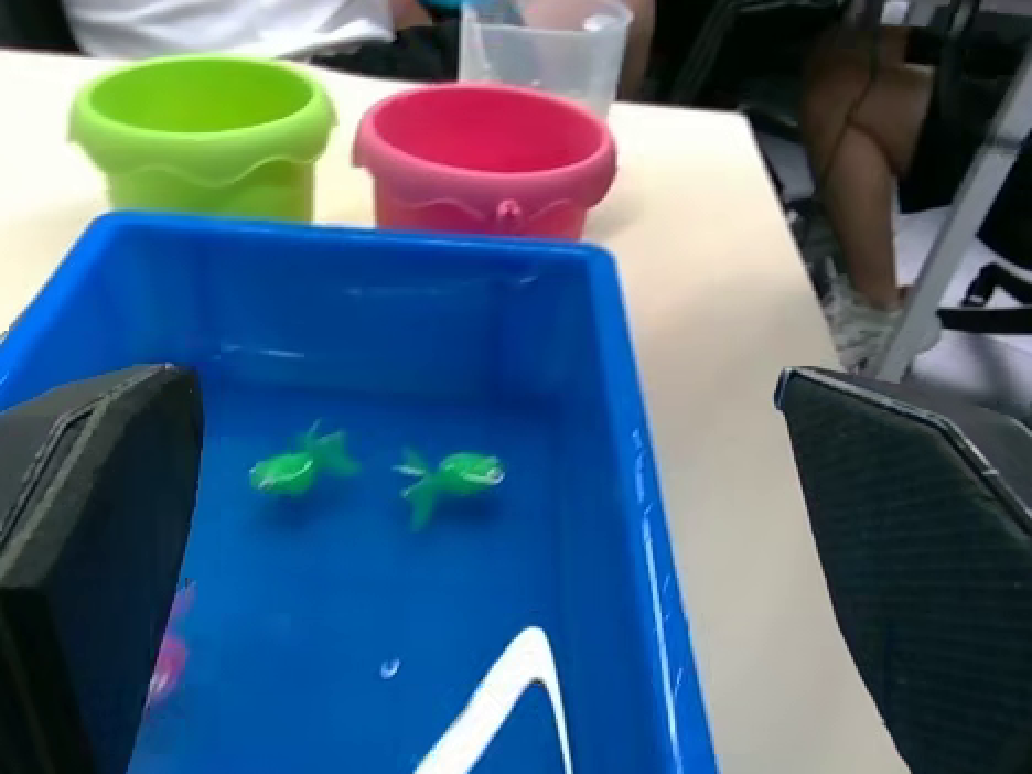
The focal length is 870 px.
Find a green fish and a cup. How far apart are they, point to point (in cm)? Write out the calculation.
Green fish: pixel (287, 475), depth ≈ 29.8 cm
Cup: pixel (543, 38), depth ≈ 45.9 cm
Offset in the image plane ≈ 24.8 cm
Depth offset = 45.9 − 29.8 = 16.1 cm
Distance = √(offset in the image plane² + depth offset²) = √(24.8² + 16.1²) = 29.6 cm
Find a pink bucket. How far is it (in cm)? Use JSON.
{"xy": [484, 148], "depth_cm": 44.1}
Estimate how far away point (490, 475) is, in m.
0.305
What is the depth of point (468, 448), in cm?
32.3
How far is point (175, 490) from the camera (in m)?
0.085
